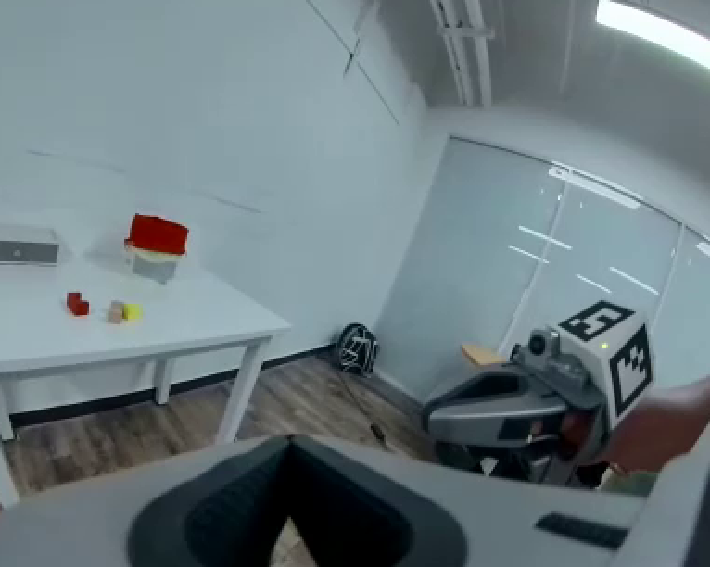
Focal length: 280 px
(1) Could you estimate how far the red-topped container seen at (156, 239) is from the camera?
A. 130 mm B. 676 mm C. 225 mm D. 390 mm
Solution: B
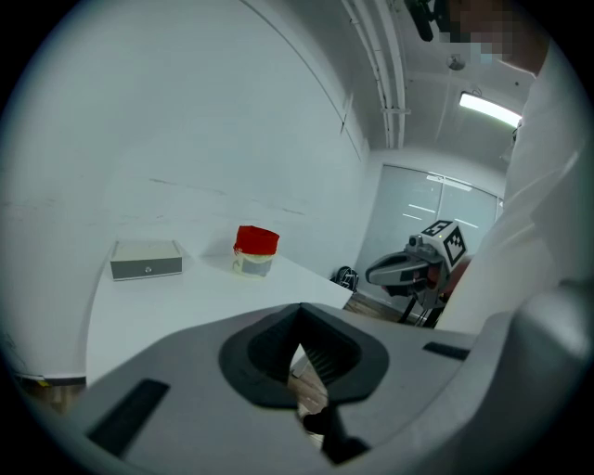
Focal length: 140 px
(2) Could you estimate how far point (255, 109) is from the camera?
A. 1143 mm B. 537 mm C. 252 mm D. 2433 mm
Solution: B
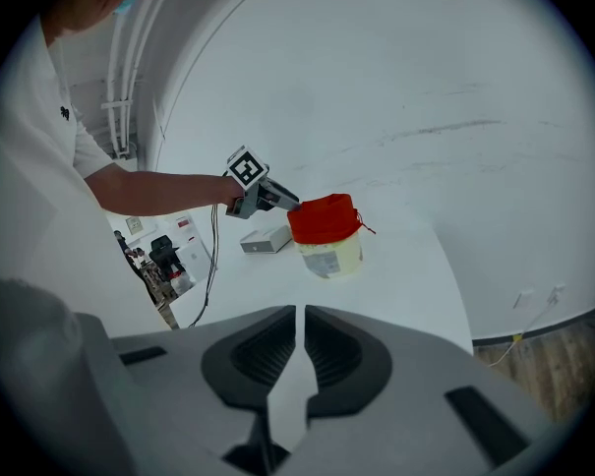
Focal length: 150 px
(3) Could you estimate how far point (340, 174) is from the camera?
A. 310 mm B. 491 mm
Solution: B
